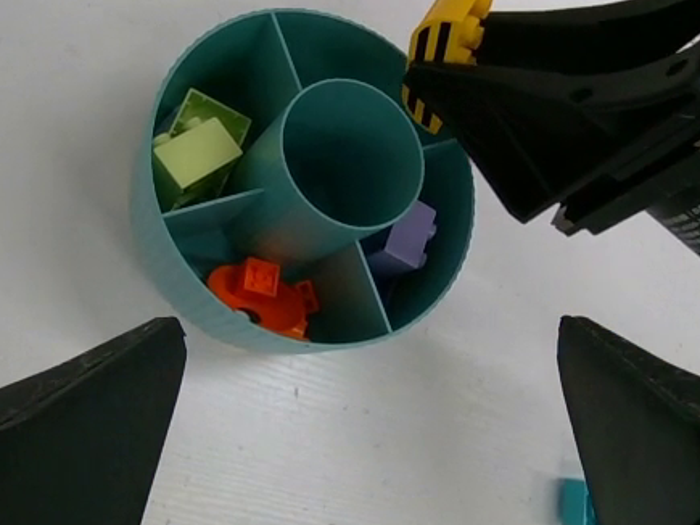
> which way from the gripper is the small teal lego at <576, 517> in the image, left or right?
right
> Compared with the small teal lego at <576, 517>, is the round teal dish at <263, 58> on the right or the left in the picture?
left
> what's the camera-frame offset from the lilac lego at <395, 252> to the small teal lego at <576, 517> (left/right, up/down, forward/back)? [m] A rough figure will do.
right 0.12 m / down 0.17 m / forward 0.11 m
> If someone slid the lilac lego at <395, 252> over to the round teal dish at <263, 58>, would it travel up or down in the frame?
up
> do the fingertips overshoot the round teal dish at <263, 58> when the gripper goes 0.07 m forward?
no
